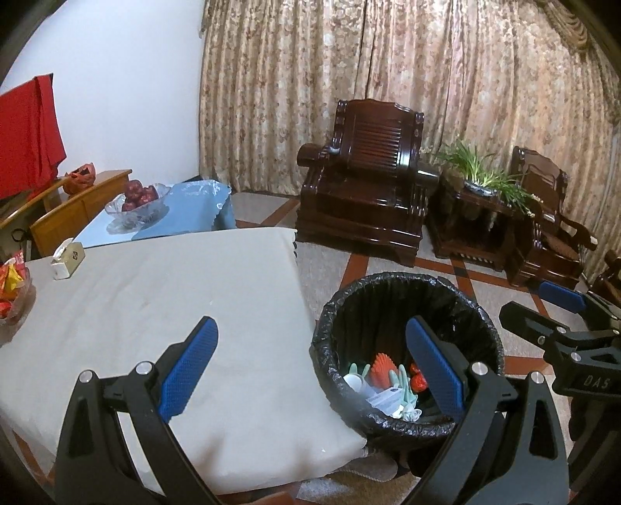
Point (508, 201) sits 1.247 meters from the camera.
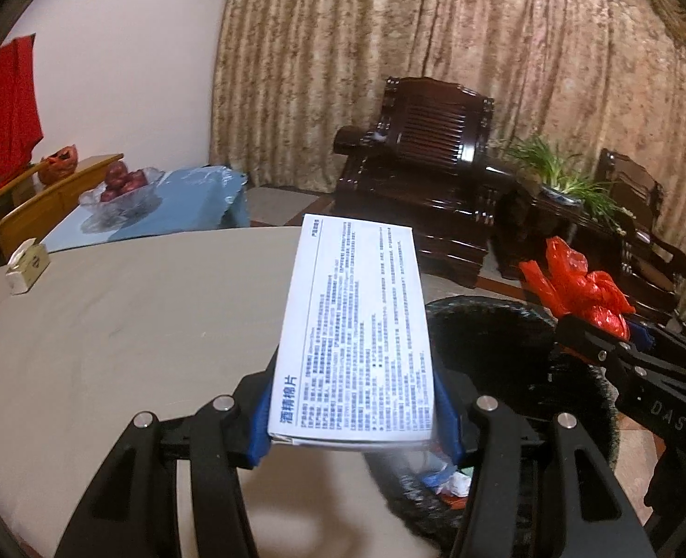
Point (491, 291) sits 1.313 meters from the camera.
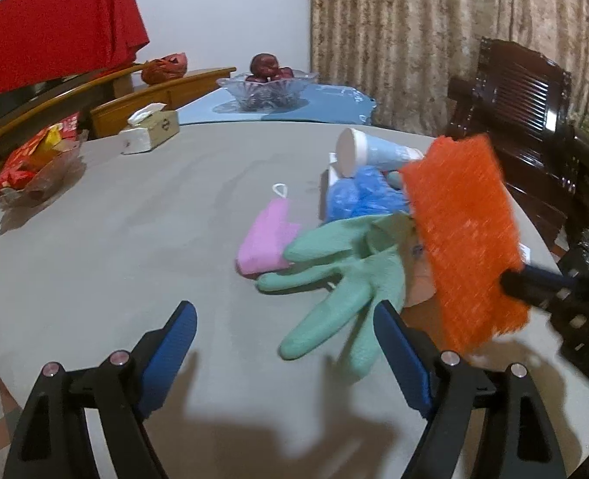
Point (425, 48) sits 1.494 meters from the camera.
